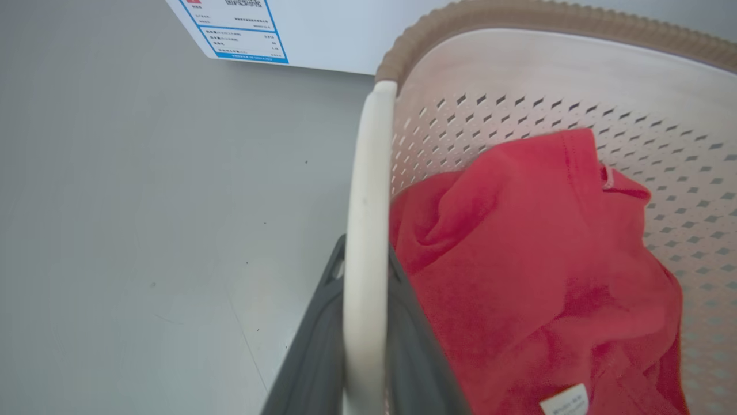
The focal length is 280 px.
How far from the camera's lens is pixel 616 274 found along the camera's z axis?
0.17 meters

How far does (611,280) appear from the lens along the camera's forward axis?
0.548ft

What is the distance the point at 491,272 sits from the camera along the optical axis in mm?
158
